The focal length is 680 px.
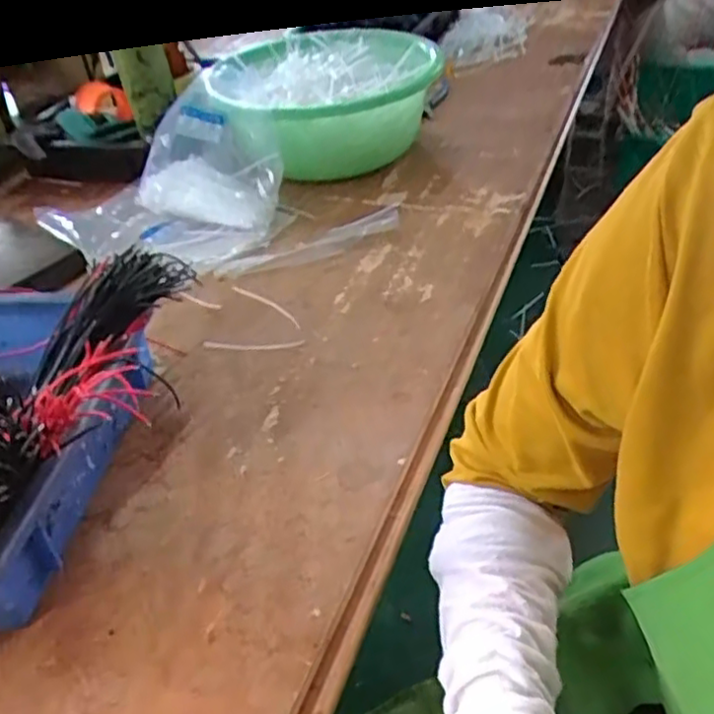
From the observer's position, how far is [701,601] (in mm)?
315

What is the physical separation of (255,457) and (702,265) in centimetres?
36.2

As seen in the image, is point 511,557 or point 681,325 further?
point 511,557

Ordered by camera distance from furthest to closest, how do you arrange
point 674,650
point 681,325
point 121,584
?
point 121,584, point 674,650, point 681,325

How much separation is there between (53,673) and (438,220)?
0.60m

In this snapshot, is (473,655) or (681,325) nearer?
(681,325)

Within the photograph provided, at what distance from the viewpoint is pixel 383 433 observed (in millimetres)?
549

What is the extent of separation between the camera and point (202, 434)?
1.831ft

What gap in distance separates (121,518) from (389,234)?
17.21 inches

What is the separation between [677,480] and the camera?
0.33 meters

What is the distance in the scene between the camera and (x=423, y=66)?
0.95m

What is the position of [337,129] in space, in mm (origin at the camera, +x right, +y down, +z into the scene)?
(-24, -282, 839)

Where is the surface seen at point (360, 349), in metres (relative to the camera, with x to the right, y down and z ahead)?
(0.003, -0.007, 0.624)

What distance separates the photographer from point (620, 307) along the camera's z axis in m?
0.31

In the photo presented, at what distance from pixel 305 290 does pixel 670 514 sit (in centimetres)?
46.7

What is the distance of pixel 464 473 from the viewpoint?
1.442ft

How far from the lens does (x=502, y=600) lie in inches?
14.66

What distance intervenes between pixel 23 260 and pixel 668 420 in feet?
2.40

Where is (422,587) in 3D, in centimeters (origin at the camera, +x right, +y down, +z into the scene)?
(5.7, 20.2, 59.1)

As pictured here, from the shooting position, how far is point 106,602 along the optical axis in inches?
17.71

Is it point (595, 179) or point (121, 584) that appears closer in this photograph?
point (121, 584)

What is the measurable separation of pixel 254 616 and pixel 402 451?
0.17m

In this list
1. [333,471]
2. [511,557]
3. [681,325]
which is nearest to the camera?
[681,325]
